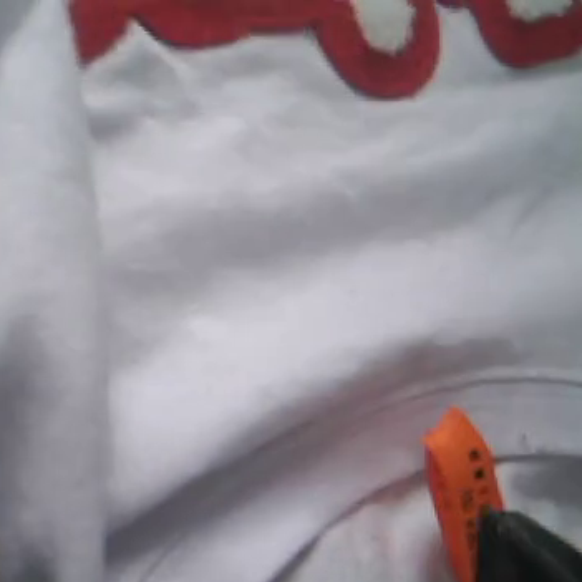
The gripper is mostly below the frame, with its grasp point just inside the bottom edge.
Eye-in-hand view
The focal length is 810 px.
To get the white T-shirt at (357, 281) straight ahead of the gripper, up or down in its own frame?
Up.
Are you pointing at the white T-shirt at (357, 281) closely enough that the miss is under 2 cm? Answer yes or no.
No.
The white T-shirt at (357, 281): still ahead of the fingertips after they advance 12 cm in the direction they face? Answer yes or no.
No.
